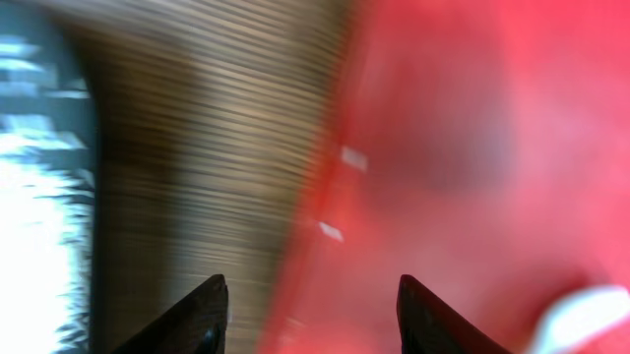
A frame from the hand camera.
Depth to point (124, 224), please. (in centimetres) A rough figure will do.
11 cm, roughly.
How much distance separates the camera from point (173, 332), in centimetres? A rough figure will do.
6 cm, roughly.
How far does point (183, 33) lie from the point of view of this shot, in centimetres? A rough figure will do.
About 9 cm from the camera.
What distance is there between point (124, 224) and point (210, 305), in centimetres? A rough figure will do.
Around 6 cm.
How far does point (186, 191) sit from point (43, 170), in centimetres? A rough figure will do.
They're about 4 cm apart.
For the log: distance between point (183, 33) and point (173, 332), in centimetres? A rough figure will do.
They're about 8 cm apart.
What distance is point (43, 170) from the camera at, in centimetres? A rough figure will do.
Somewhere near 10 cm.
